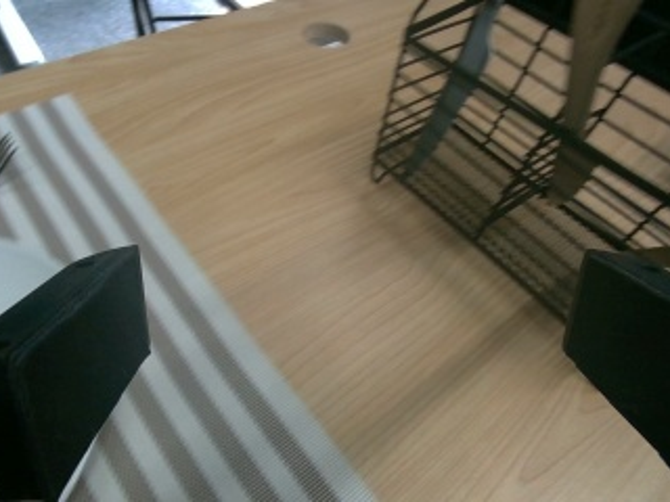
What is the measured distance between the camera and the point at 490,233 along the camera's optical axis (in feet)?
1.093

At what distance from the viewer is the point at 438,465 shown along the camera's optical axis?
237mm

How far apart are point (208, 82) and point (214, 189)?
13.0 cm

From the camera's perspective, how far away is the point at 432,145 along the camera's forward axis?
30.4 cm

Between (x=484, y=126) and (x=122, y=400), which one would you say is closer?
(x=122, y=400)

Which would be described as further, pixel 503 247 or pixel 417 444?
pixel 503 247

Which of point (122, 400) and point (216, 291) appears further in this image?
point (216, 291)

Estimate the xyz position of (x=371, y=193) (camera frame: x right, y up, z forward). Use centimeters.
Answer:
(2.7, 4.3, 34.4)

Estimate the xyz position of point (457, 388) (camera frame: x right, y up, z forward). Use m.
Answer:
(0.070, -0.078, 0.263)

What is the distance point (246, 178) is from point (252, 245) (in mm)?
62

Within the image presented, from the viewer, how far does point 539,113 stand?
0.696 feet

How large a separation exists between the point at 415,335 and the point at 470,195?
131 mm

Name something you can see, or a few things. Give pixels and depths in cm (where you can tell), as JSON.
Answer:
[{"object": "black wire basket", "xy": [497, 178]}, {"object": "striped placemat", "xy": [183, 346], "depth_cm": 25.5}]

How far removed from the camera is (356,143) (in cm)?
37.5

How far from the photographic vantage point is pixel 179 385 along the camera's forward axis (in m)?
0.242

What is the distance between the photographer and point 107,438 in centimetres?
22.2

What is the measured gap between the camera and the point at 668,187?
1.269 feet

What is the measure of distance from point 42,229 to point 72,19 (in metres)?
1.608
